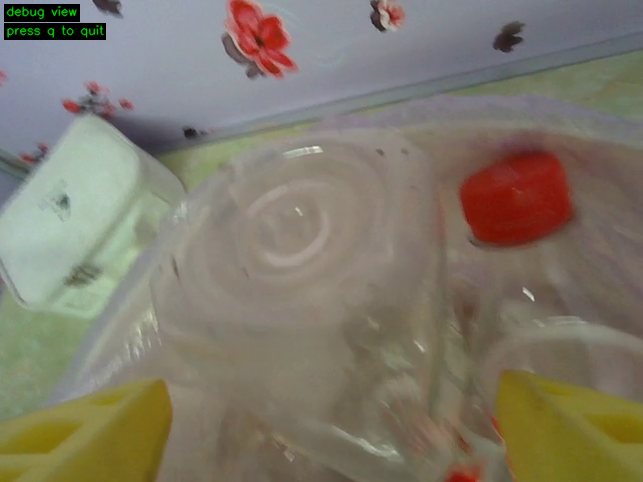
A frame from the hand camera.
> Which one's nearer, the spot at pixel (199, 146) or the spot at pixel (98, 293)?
The spot at pixel (98, 293).
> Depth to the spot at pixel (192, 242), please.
15.0cm.
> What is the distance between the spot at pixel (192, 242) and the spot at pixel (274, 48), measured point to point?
41.3cm.
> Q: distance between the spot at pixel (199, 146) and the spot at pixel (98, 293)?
26.4cm.
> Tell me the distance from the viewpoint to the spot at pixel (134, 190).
50.5cm.
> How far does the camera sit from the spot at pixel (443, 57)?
47.8cm.
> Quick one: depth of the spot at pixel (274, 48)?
48.4cm.
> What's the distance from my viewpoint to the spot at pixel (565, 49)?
45.3cm.
